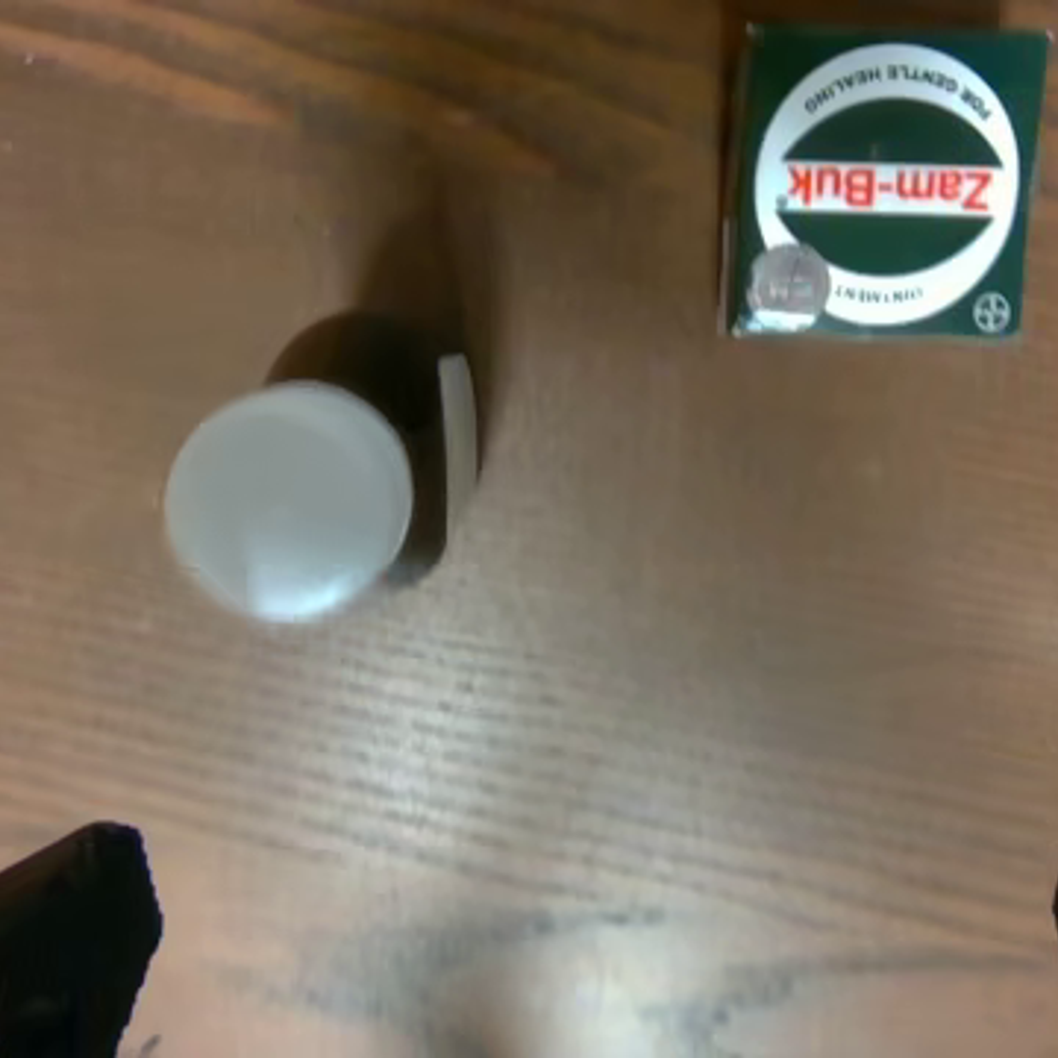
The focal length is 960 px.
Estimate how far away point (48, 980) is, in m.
0.079
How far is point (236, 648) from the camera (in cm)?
24.1
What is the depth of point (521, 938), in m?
0.258
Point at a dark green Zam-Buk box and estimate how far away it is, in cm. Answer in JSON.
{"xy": [886, 119], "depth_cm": 19.6}
